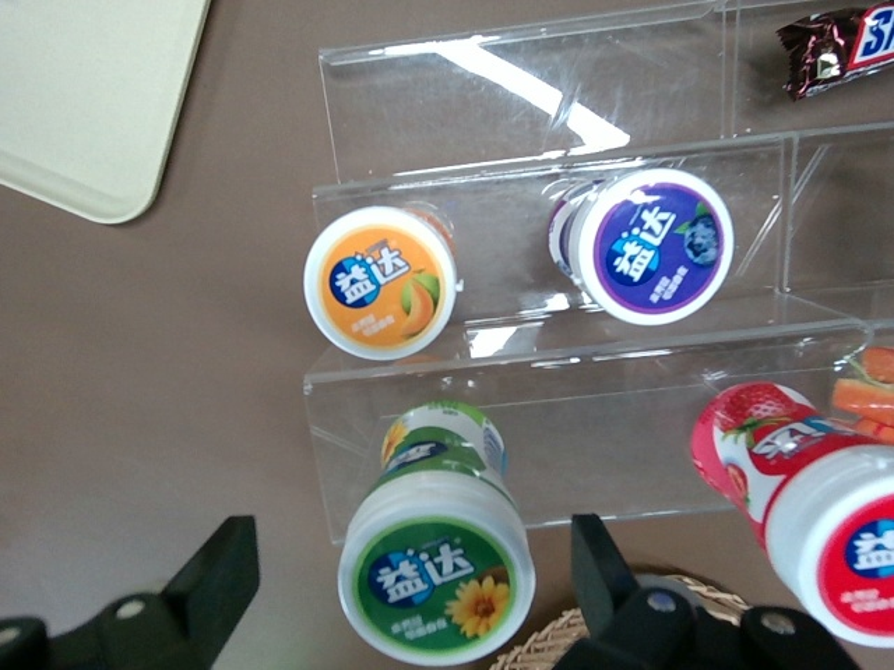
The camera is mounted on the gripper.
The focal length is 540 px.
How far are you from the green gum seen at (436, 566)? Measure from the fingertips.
1.4 cm
